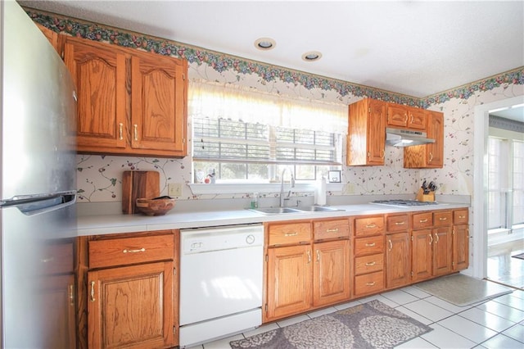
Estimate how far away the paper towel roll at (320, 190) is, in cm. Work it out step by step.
Edges: (321, 176), (320, 205)
Actual span ~ 33.6 cm
Span in the image = sqrt((321 - 320)**2 + (205 - 176)**2) = 29 px
Focal length ~ 250 px
Depth = focal length * actual span / span in the image = 250 * 33.6 / 29 = 289.7 cm
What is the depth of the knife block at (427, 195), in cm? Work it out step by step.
Edges: (416, 194), (435, 194)
Actual span ~ 27.2 cm
Span in the image = 435 - 416 = 19 px
Depth = focal length * actual span / span in the image = 250 * 27.2 / 19 = 357.9 cm
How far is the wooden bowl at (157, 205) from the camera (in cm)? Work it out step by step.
Edges: (135, 206), (174, 203)
Actual span ~ 29.3 cm
Span in the image = sqrt((174 - 135)**2 + (206 - 203)**2) = 39 px
Depth = focal length * actual span / span in the image = 250 * 29.3 / 39 = 187.8 cm
